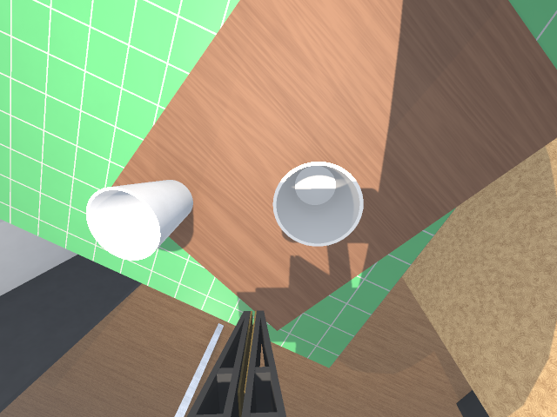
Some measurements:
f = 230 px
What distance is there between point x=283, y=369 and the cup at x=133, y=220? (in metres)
~1.764 metres
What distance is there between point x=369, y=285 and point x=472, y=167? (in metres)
~0.185 metres
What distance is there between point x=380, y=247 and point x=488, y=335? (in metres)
~0.451 metres
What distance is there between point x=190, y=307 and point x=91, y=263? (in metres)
~0.656 metres
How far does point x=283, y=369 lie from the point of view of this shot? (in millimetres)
Roughly 1621 millimetres.
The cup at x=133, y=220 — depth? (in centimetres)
Its depth is about 27.5 centimetres.
